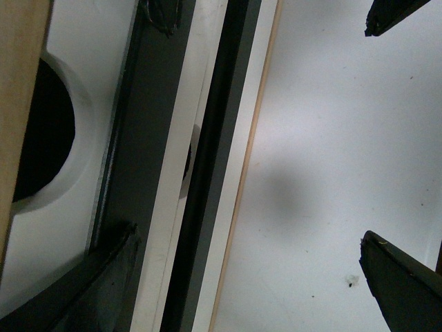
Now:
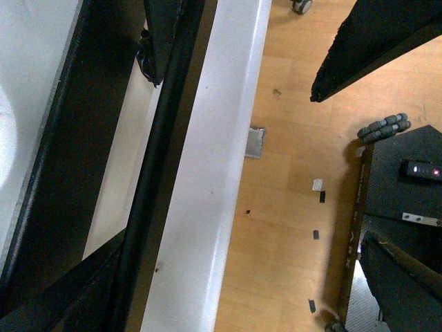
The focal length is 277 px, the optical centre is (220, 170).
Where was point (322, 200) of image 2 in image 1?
hidden
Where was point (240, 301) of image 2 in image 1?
hidden
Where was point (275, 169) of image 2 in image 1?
hidden
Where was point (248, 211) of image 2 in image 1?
hidden
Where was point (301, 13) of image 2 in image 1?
out of view
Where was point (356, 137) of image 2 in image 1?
out of view
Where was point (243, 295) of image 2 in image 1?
hidden
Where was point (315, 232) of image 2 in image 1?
hidden
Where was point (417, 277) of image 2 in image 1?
on the gripper
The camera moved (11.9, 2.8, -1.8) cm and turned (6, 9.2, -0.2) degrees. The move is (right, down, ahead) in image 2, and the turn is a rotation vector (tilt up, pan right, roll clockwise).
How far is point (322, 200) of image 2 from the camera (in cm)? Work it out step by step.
Same point in image 1: hidden, so can't triangulate
Depth by eye ≈ 91.8 cm
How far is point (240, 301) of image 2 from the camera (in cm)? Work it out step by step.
Same point in image 1: hidden, so can't triangulate
Depth by eye ≈ 92.6 cm
